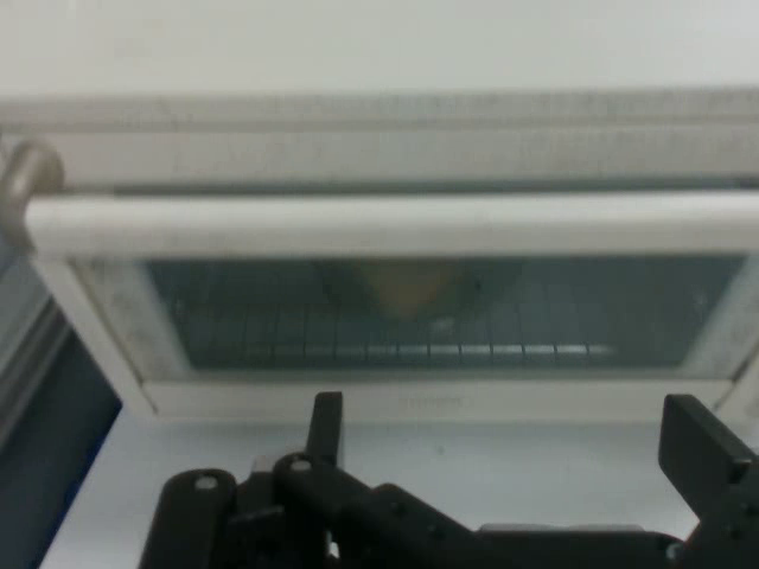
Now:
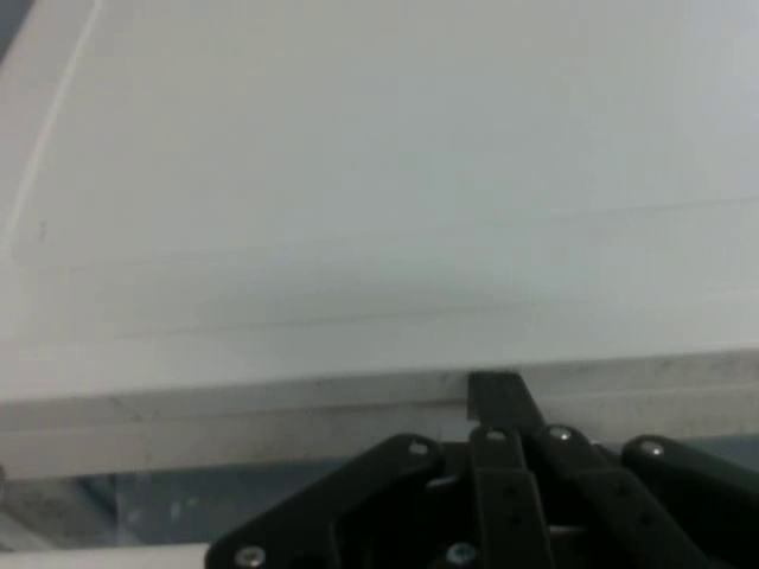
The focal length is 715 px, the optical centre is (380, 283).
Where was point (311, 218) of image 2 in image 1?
out of view
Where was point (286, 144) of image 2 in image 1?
out of view
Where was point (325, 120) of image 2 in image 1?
out of view
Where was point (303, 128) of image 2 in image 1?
out of view
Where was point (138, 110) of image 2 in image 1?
out of view
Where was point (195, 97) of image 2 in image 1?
out of view
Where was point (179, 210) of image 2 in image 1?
out of view
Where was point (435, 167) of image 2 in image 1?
out of view
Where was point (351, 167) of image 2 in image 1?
out of view
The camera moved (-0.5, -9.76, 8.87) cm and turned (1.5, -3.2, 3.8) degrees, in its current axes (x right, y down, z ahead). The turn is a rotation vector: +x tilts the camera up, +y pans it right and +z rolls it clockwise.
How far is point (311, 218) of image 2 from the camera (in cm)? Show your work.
Match in image 1: out of view, so can't triangulate
Depth ≈ 23.1 cm
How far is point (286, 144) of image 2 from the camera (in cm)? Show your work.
Match in image 1: out of view, so can't triangulate
Depth ≈ 25.7 cm
